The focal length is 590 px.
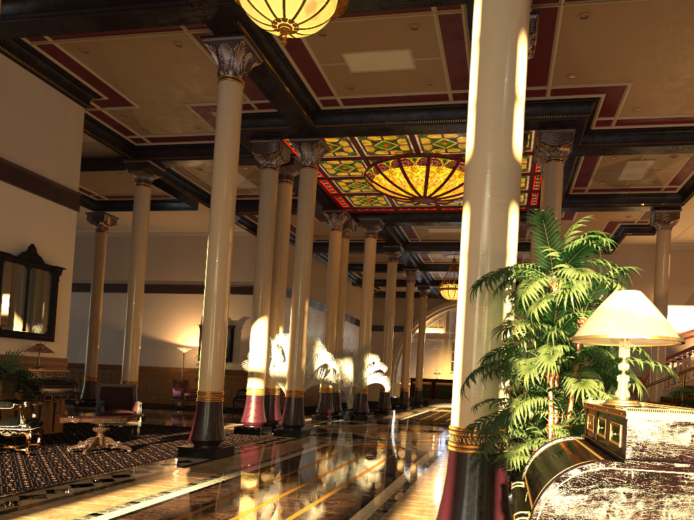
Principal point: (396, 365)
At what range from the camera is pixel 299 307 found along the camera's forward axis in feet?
38.1

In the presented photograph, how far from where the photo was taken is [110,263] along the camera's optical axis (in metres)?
21.9

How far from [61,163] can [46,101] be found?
992mm

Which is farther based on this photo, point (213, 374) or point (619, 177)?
point (619, 177)

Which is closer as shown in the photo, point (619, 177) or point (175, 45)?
point (175, 45)

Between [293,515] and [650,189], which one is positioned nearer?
[293,515]

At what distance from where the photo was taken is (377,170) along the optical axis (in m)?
13.5

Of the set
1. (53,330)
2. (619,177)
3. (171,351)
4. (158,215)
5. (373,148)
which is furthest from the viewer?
(171,351)

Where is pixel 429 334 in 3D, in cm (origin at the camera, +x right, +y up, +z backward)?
(199, 173, -3305)

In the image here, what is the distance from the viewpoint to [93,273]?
1792 cm

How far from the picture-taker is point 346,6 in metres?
5.77

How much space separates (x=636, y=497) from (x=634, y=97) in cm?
1034

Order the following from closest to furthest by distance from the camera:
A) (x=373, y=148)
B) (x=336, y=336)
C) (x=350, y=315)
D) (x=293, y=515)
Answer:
(x=293, y=515) < (x=373, y=148) < (x=336, y=336) < (x=350, y=315)

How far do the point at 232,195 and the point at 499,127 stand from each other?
5.76 metres

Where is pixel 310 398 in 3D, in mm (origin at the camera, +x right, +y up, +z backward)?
(-3360, -1374, -24087)

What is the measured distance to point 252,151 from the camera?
1178 centimetres

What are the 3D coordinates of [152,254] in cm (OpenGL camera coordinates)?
(-887, 403, -2159)

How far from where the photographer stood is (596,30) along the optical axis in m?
8.23

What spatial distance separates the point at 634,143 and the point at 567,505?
452 inches

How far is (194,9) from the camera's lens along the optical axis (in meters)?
7.66

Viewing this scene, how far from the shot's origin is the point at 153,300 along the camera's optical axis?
847 inches

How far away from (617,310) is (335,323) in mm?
14605

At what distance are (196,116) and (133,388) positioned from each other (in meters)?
5.45
